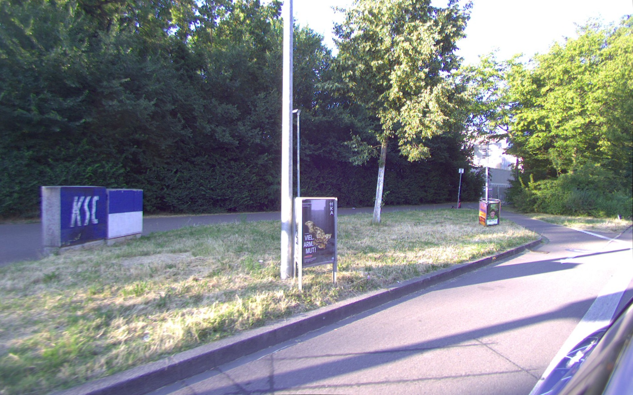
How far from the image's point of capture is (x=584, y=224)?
1386 centimetres

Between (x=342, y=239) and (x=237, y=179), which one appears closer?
(x=342, y=239)

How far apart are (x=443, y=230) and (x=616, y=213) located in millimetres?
13123

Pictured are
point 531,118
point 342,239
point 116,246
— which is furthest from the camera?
point 531,118

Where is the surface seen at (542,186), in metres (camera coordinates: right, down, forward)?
(16.35, -0.48, 23.21)

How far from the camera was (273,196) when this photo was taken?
18.5 metres

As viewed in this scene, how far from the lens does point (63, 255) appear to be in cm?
608

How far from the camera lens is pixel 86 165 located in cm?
1281

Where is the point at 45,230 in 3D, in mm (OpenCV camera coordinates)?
(-5000, 656, 6130)

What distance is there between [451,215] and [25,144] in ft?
58.9

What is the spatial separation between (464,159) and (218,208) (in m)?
24.3

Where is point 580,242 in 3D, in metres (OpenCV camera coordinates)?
(7.98, 1.41, 9.76)

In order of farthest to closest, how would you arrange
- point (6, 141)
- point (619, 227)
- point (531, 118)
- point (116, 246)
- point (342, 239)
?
point (531, 118) > point (619, 227) > point (6, 141) > point (342, 239) > point (116, 246)

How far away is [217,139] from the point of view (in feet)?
53.6

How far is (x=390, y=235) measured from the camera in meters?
9.21

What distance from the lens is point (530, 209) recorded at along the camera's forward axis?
836 inches

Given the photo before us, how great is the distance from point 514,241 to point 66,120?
55.2ft

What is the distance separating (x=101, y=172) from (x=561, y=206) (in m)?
23.8

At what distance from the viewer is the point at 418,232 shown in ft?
32.7

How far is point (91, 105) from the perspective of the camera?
12.4 meters

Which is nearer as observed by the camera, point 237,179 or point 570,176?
point 237,179

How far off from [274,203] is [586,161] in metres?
21.3
